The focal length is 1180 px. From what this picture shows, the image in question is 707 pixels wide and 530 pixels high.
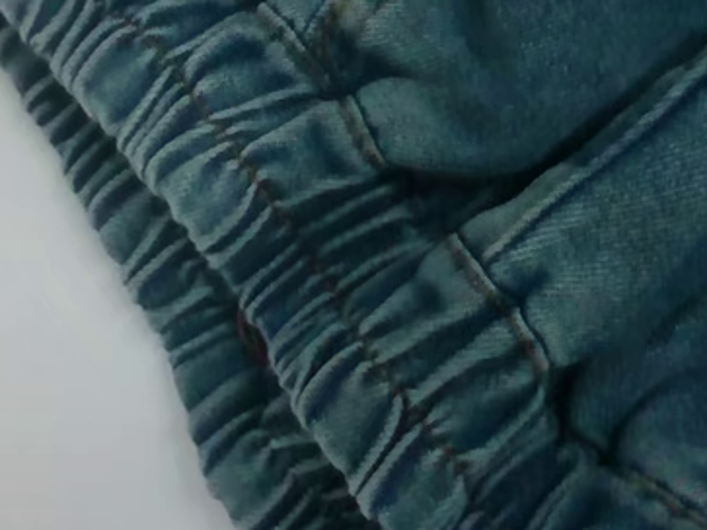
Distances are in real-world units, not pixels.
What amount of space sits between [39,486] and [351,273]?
83 mm

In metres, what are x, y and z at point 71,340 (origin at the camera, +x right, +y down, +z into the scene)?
(-0.063, 0.017, 0.265)

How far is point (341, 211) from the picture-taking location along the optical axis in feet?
0.826

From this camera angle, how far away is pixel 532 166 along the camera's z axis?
0.252 m

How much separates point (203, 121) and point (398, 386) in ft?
0.233

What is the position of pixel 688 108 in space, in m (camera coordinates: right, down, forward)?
(0.069, -0.032, 0.245)

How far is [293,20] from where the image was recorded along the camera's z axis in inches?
10.28

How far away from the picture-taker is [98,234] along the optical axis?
0.267m

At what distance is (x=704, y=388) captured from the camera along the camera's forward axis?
0.246m

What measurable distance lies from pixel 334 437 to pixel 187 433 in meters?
0.035

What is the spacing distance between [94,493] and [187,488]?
21 millimetres

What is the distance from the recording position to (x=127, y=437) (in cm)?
26.0

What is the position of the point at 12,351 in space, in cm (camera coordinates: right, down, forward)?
(-7.6, 1.9, 26.6)

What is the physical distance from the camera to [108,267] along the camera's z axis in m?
0.266

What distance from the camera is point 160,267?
0.861ft

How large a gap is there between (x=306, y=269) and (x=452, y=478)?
0.053 meters

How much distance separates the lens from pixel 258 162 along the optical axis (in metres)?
0.253

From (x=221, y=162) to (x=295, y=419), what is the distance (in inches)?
2.25
